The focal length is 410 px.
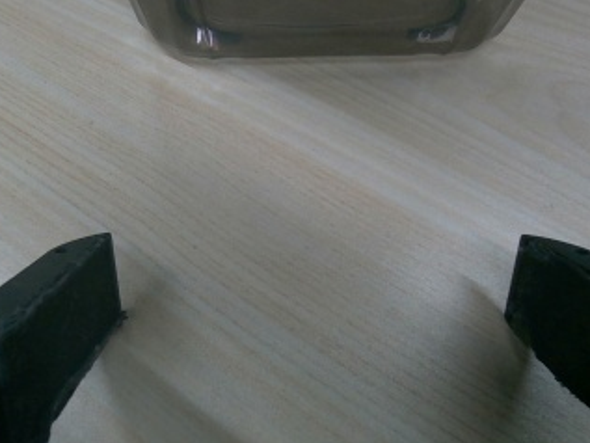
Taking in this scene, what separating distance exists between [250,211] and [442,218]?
52mm

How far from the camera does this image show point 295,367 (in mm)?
92

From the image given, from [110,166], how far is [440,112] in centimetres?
10.2

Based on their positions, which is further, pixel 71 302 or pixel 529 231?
pixel 529 231

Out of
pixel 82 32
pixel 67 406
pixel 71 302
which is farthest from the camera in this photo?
pixel 82 32

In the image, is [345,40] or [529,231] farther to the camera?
[345,40]

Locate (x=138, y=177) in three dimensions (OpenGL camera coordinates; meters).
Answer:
(-0.045, 0.013, -0.114)

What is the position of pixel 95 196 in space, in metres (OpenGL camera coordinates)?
(-0.056, 0.007, -0.111)

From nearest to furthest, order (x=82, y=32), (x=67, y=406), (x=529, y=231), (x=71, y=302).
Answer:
1. (x=71, y=302)
2. (x=67, y=406)
3. (x=529, y=231)
4. (x=82, y=32)

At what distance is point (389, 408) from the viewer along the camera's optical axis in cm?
8.9

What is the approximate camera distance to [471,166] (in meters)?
0.12

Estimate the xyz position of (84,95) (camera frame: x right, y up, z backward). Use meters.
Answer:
(-0.068, 0.041, -0.127)

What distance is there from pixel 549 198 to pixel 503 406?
0.195 feet

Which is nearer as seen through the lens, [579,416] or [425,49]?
[579,416]

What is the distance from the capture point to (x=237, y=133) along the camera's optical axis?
123 mm

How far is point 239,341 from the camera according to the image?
94mm

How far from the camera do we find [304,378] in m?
0.09

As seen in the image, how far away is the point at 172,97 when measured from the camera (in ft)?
0.42

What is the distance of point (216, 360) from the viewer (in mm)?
92

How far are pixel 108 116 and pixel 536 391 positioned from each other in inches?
5.38

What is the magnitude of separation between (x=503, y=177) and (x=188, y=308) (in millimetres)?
94

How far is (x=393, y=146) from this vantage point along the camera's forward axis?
0.402 feet

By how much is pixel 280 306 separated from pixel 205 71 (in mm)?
83
